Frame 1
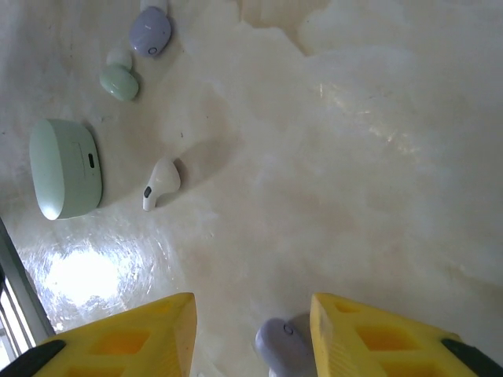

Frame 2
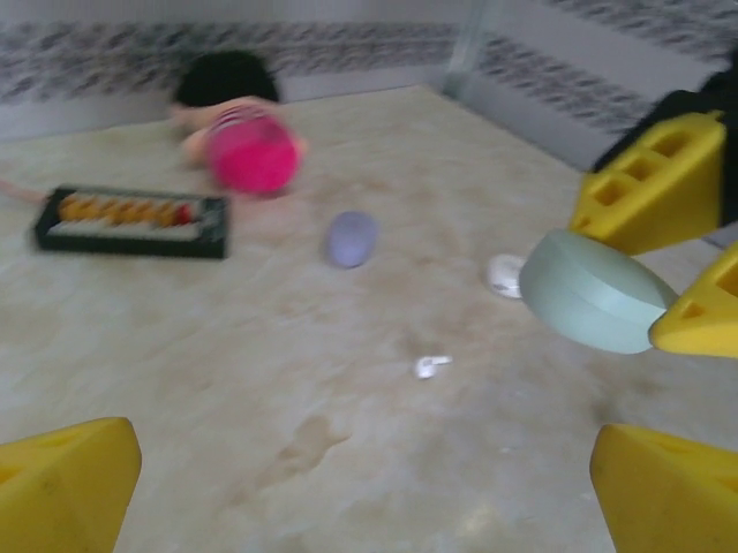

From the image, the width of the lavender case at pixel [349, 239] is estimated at 1.8 inches.
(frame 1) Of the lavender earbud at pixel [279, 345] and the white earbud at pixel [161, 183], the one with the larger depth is the white earbud.
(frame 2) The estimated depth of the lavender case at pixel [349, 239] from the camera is 15.5 inches.
